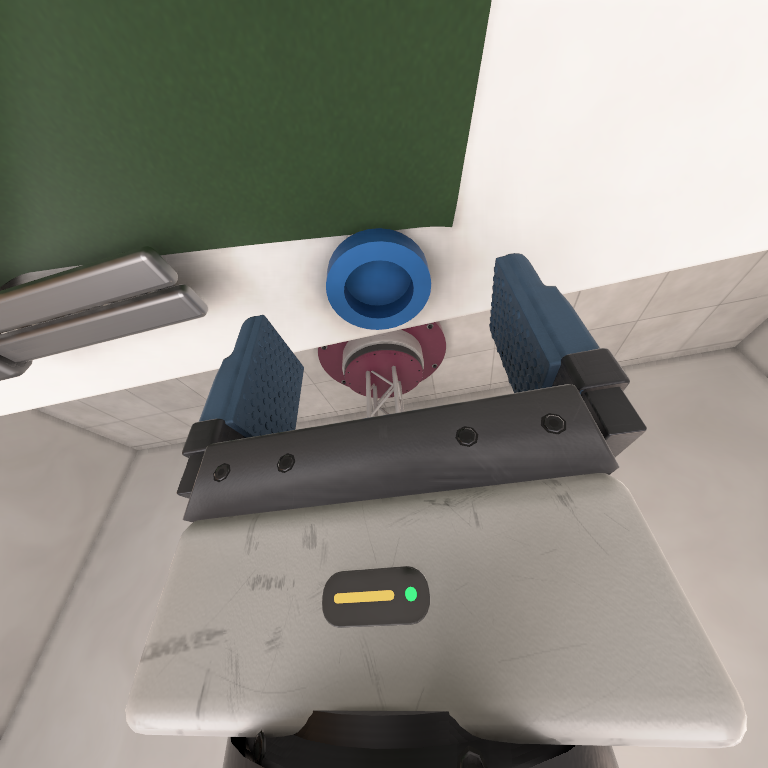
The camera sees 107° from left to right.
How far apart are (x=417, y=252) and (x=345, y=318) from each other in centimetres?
5.3

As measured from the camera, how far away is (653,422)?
1309 millimetres

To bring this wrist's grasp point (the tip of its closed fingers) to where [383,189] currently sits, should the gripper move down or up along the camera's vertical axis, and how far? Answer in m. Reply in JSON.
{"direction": "up", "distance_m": 0.053}

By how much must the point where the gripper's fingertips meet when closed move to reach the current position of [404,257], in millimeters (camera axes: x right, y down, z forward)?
(10, -31, 4)

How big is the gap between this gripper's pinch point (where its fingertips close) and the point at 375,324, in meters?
0.04

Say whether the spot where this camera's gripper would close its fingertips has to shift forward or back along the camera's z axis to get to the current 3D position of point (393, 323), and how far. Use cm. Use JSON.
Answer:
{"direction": "forward", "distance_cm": 3.8}

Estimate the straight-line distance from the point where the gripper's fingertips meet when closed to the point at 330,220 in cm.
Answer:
5.1

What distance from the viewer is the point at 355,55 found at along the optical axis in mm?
89

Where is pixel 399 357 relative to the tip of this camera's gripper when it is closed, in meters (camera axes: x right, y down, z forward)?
(0.060, -0.074, 0.965)

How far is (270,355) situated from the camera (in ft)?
0.39

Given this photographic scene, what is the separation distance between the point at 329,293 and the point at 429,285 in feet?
0.17

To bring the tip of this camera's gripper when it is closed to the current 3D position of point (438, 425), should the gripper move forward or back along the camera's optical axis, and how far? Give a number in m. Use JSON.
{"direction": "back", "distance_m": 0.063}

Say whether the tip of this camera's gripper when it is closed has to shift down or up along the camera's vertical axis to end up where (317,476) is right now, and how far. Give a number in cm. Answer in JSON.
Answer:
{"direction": "down", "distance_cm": 4.9}

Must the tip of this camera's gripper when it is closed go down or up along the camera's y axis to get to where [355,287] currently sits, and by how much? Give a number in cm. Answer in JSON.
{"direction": "up", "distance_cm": 2.5}

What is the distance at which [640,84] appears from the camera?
98 millimetres

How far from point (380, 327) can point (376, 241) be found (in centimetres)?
5.2

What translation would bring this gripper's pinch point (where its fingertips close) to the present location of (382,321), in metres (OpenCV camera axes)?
(0.000, -0.008, 0.036)

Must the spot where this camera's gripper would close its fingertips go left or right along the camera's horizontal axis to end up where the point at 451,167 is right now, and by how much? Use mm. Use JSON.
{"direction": "right", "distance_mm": 27}

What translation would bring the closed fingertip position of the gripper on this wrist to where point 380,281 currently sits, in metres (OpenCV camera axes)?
(-0.001, -0.028, 0.026)

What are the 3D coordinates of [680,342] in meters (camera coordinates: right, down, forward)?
(1.417, -0.198, 1.362)
